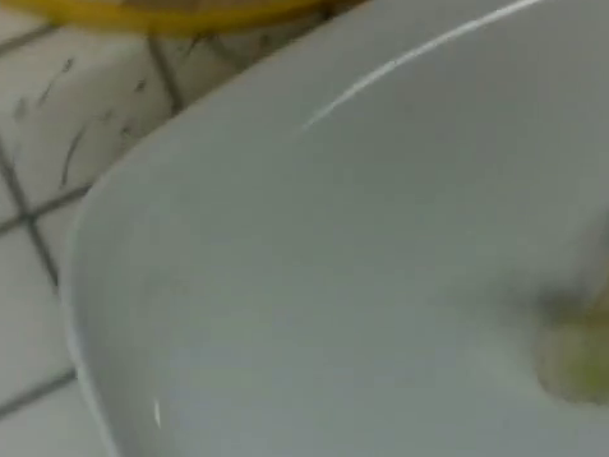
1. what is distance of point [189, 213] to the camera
Approximately 28.0 centimeters.
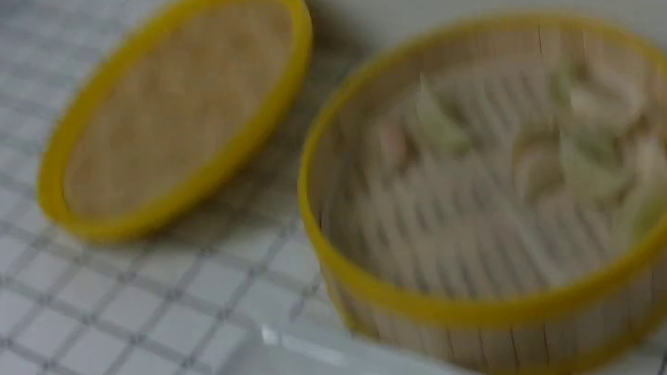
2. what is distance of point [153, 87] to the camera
Approximately 72.0 centimeters.
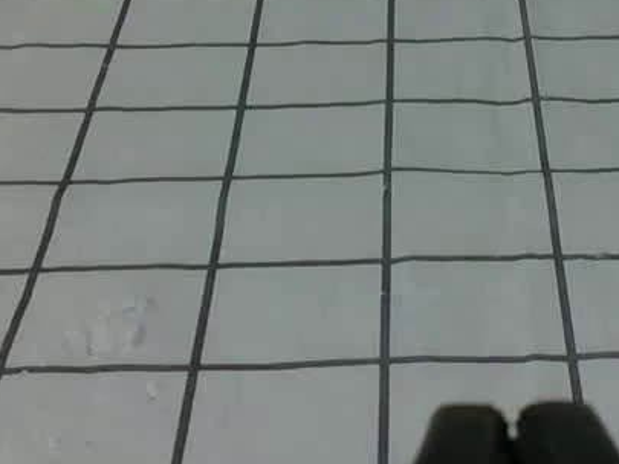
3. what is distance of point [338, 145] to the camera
Approximately 42.2 centimeters.
